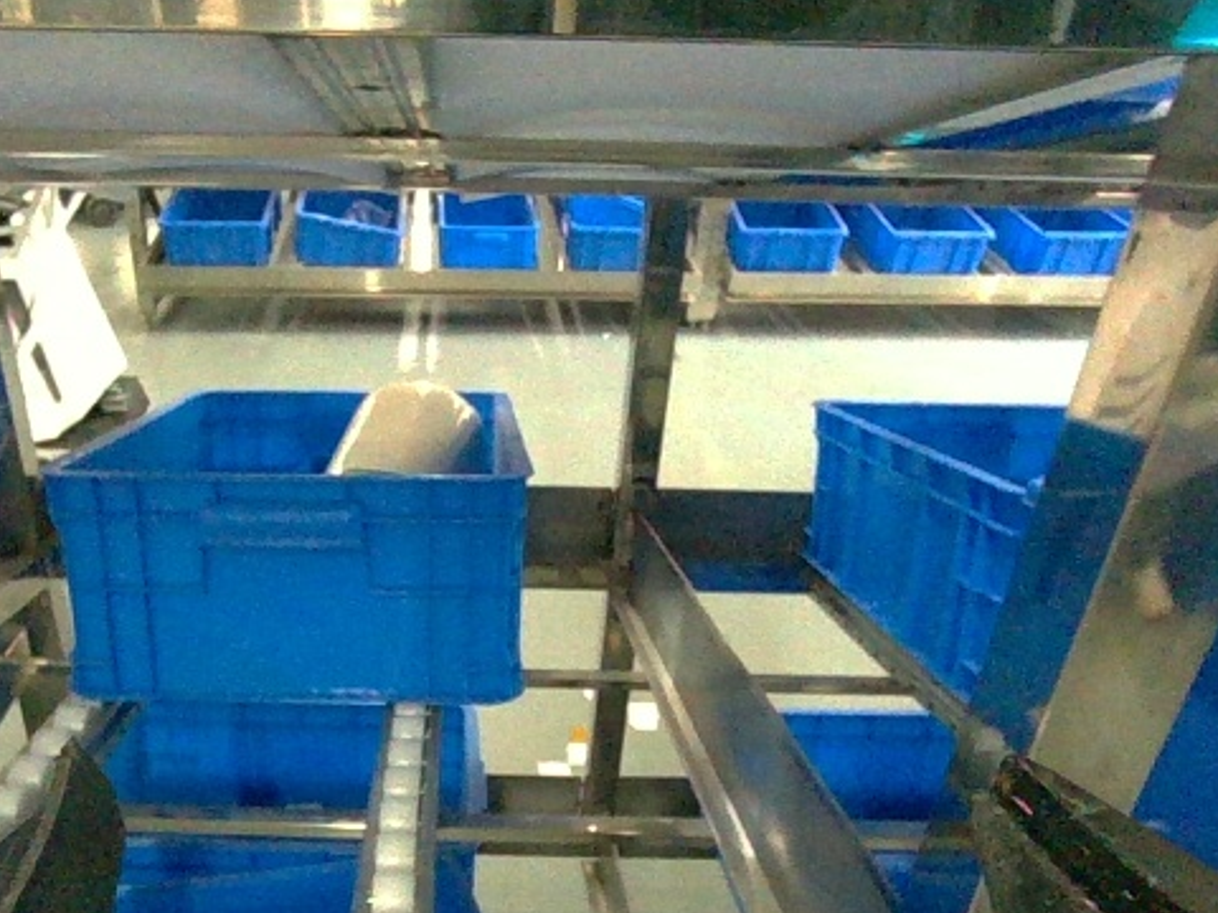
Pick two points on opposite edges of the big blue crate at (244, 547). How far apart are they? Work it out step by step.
Actual span ≈ 30.0 cm
Edges: (64, 547), (521, 547)
Span in pixels = 521 - 64 = 457 px
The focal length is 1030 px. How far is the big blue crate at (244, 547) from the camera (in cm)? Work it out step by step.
Distance = focal length × actual span / span in pixels = 1030 × 30.0 / 457 = 67.6 cm
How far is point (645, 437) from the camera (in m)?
1.03
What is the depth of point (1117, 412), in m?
0.26
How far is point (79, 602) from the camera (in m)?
0.68
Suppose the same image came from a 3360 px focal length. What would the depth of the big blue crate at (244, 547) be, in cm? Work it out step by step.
Distance = focal length × actual span / span in pixels = 3360 × 30.0 / 457 = 220.6 cm
